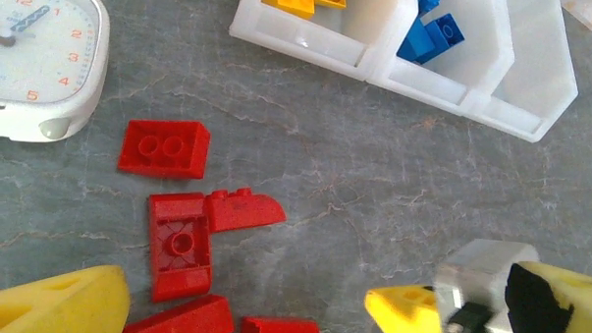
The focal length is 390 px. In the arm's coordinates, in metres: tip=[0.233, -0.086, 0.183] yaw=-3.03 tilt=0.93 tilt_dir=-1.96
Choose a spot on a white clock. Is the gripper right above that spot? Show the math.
White clock: pixel (39, 51)
Spot straight below the gripper: (171, 277)
Gap right in the picture ≈ -0.083 m
Gap up in the picture ≈ 0.114 m
Picture right, in the arm's axes = (cos(yaw), sin(yaw)) = (cos(-3.03), sin(-3.03)) = (-0.994, -0.111)
Picture up, in the arm's axes = (-sin(yaw), cos(yaw)) = (0.111, -0.994)
Move = gap right × picture right + gap up × picture up = -0.083 × (-0.994, -0.111) + 0.114 × (0.111, -0.994) = (0.095, -0.104) m
New position = tip + move = (0.233, -0.086) + (0.095, -0.104) = (0.328, -0.190) m
Length of the move = √(0.095² + (-0.104)²) = 0.141 m
Lined up (within 0.02 m)? 0.141 ≥ 0.02, so no
